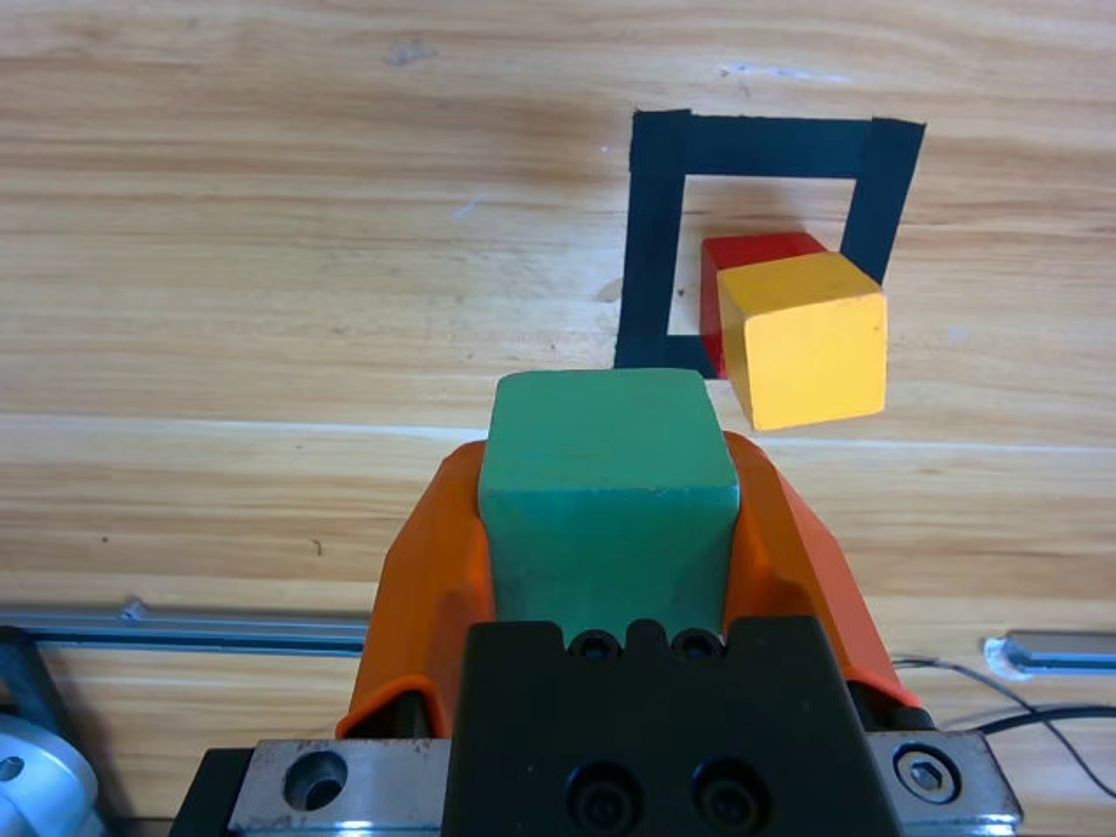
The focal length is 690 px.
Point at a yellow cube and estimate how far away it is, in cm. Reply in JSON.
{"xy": [804, 318], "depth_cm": 18.9}
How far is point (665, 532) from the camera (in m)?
0.113
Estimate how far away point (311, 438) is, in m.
0.303
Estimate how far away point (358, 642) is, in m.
0.345
